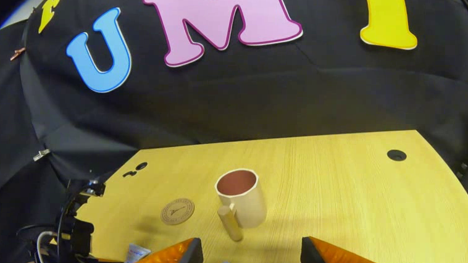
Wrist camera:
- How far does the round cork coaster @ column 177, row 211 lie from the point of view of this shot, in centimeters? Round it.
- Seen from the camera, the round cork coaster @ column 177, row 211 lies at a depth of 44 cm.
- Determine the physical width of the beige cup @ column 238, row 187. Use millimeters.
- The beige cup @ column 238, row 187 measures 68 mm across.
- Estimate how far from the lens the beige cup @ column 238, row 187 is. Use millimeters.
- Looking through the camera, the beige cup @ column 238, row 187 is about 379 mm away.
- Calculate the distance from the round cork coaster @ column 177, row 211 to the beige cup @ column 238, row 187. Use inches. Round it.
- Between the round cork coaster @ column 177, row 211 and the beige cup @ column 238, row 187, the distance is 7 in.
